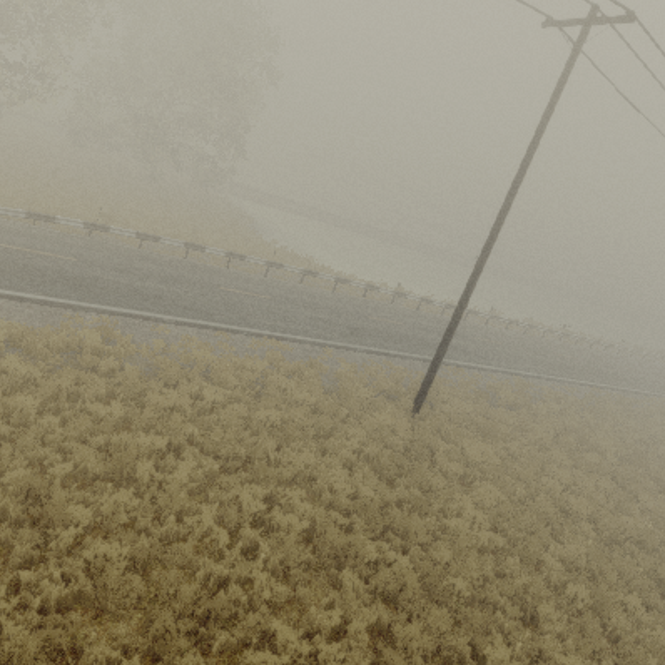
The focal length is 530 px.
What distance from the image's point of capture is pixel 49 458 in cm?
947

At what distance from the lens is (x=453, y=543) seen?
36.3 feet

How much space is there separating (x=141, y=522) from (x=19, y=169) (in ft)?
89.1

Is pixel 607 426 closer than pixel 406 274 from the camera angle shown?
Yes

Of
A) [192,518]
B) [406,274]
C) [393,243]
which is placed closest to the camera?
[192,518]

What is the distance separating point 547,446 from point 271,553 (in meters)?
12.4

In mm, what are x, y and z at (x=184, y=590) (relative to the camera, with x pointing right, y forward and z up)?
(-1990, 7555, -3458)

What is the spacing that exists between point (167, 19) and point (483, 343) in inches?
1219

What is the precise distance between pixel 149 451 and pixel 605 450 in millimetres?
17340

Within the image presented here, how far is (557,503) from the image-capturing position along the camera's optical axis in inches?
569

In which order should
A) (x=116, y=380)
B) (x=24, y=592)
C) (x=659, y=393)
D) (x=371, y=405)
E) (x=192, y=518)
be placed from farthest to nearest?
(x=659, y=393), (x=371, y=405), (x=116, y=380), (x=192, y=518), (x=24, y=592)

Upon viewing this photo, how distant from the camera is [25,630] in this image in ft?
20.8

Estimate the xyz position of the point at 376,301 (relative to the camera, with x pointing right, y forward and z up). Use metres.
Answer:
(2.49, 29.59, 1.83)

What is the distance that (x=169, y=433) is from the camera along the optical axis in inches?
444

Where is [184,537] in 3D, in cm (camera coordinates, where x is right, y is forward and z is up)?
(-242, 914, -333)

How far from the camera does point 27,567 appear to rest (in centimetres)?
771

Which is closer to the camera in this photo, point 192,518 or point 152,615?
point 152,615

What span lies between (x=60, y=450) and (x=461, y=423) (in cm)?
1202
